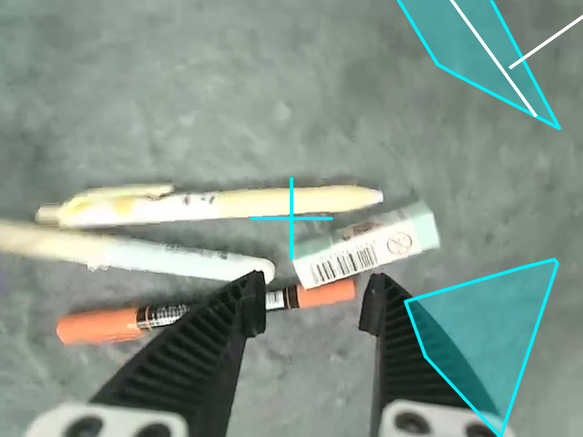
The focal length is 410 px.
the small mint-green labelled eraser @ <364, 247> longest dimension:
6.1 cm.
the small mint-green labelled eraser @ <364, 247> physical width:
2.0 cm.
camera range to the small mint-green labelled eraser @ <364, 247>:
17.0 cm.
